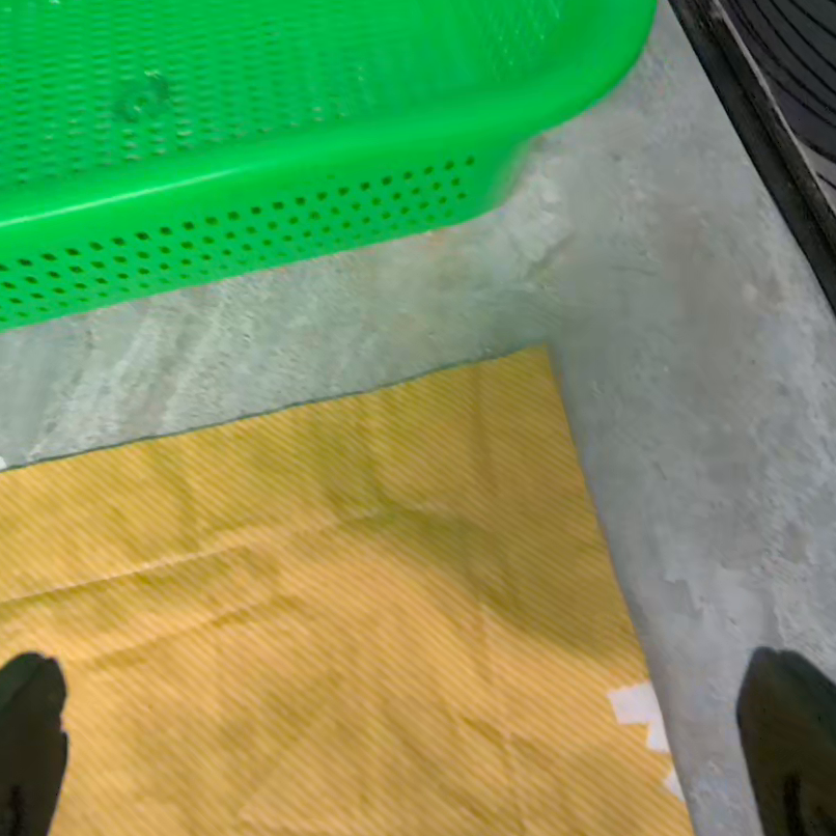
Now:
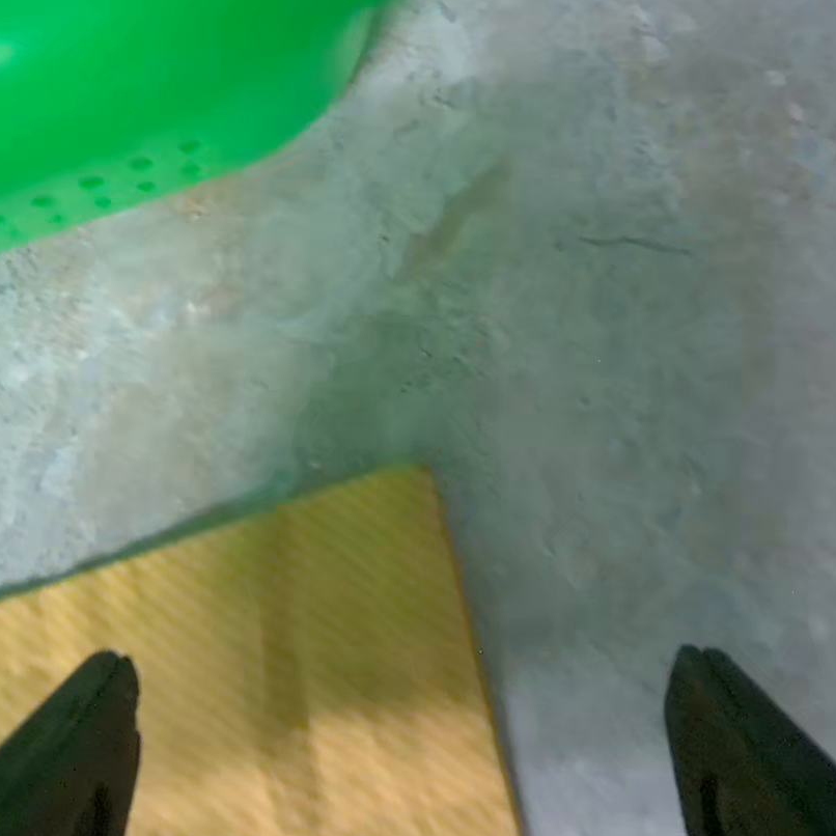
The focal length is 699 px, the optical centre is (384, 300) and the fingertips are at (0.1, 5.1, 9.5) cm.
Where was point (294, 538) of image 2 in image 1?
[482, 376]
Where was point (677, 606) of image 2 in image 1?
[660, 417]
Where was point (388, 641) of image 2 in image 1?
[528, 419]
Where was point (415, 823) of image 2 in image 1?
[540, 500]
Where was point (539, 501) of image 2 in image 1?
[595, 369]
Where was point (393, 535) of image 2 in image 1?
[528, 375]
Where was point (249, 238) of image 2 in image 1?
[455, 258]
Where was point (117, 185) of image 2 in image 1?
[405, 224]
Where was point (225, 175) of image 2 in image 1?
[446, 228]
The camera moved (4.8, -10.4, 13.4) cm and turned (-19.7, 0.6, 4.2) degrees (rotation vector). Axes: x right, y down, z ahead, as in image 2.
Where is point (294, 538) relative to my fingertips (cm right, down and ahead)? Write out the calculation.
Same point in image 1: (482, 376)
Lens distortion: small
With the camera's turn undone = (482, 376) rotated by (19.7, -0.6, -4.2) degrees = (473, 125)
Disparity in y = 125 - 538 = -413 px
Pixels from centre = 125 - 300 = -175 px
Depth = (focal length * move down - pixels from centre * move ahead) / disparity = (699 * (-10.4) - (-175) * 13.4) / (-413) = (-7269.6 - (-2345)) / (-413) = -4924.6 / (-413) = 11.9 cm
Right of the camera ~ -1.5 cm
Down from the camera ~ 3.8 cm
Offset = (right, down, depth) - fingertips = (-1.5, 3.8, 11.9) - (0.1, 5.1, 9.5) = (-1.6, -1.3, 2.4) cm
Would closing now pinch that exact spot? no
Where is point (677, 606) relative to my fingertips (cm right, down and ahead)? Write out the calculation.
Same point in image 1: (660, 417)
Lens distortion: small
With the camera's turn undone = (660, 417) rotated by (19.7, -0.6, -4.2) degrees = (652, 154)
Disparity in y = 154 - 606 = -452 px
Pixels from centre = 154 - 300 = -146 px
Depth = (focal length * move down - pixels from centre * move ahead) / disparity = (699 * (-10.4) - (-146) * 13.4) / (-452) = (-7269.6 - (-1956.4)) / (-452) = -5313.2 / (-452) = 11.8 cm
Right of the camera ~ 4.9 cm
Down from the camera ~ 4.8 cm
Offset = (right, down, depth) - fingertips = (4.9, 4.8, 11.8) - (0.1, 5.1, 9.5) = (4.8, -0.3, 2.3) cm
Would closing now pinch that exact spot? no
